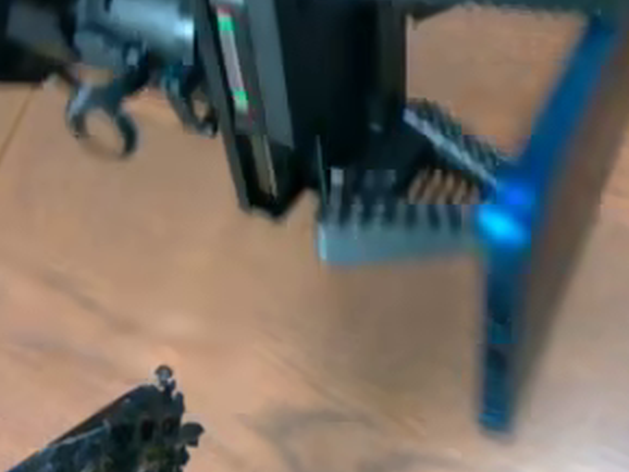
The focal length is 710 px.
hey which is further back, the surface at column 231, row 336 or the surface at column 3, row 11 the surface at column 231, row 336
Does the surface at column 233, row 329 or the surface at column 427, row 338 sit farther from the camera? the surface at column 233, row 329
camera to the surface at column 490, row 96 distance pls 53 cm
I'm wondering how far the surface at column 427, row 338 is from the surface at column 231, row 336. 18 cm
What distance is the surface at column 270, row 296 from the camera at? 61 cm
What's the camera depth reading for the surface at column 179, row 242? 68 cm
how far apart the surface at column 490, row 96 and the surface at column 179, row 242 32 cm
